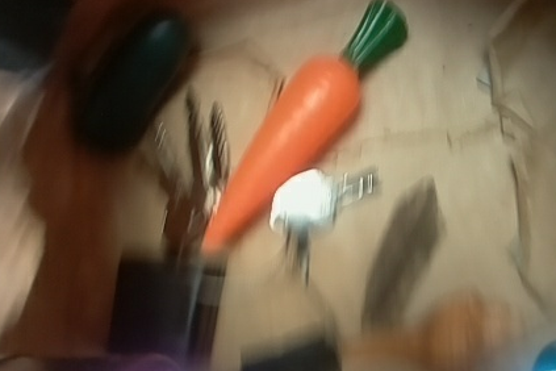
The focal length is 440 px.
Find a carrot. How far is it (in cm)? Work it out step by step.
Pixel: (318, 101)
Opposite edges: (272, 108), (325, 147)
Size in the image = sqrt((325 - 272)^2 + (147 - 108)^2) = 66 px
Actual size ≈ 2.8 cm
Distance = focal length * actual size / size in the image = 440 * 2.8 / 66 = 18.7 cm
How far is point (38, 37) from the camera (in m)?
0.126
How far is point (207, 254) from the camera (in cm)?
20.9
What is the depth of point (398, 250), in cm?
20.7
